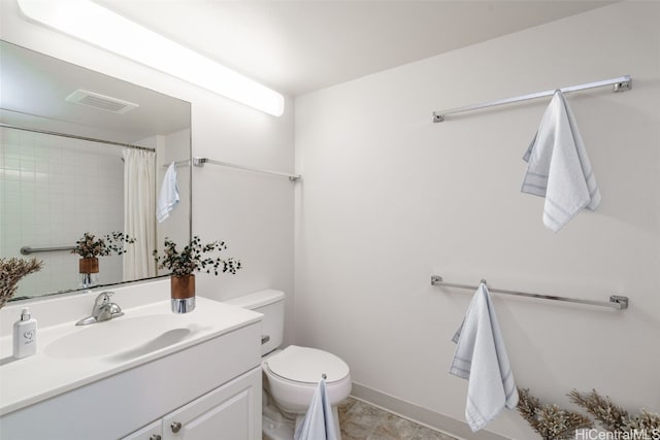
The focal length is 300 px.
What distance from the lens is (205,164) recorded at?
1704 mm

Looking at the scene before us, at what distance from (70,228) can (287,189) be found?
4.23ft

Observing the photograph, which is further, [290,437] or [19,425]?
[290,437]

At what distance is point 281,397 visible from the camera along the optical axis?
150 cm

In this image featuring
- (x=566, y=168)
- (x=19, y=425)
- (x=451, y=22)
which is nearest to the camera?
(x=19, y=425)

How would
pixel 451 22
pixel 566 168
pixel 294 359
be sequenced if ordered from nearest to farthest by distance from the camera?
pixel 566 168, pixel 451 22, pixel 294 359

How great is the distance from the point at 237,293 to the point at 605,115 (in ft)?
6.89

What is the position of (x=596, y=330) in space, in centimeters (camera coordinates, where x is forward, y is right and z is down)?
(136, 121, 50)

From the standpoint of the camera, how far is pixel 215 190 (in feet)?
5.76

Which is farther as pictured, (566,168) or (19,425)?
(566,168)

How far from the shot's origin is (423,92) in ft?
5.79

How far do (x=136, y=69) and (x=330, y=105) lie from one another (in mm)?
1163

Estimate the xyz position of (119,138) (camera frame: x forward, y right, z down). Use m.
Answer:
(1.37, -0.97, -0.37)

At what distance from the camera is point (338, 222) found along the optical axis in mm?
2088

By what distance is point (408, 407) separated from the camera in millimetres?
1824

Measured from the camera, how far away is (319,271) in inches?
86.2

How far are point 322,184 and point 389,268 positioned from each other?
29.8 inches

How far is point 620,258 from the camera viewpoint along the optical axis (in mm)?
1310

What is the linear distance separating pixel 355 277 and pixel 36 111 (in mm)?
1770

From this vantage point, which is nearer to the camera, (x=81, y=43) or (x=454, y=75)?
(x=81, y=43)

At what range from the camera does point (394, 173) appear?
186 centimetres

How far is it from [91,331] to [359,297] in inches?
55.7

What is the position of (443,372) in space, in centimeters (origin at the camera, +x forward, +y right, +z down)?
(171, 65, 88)
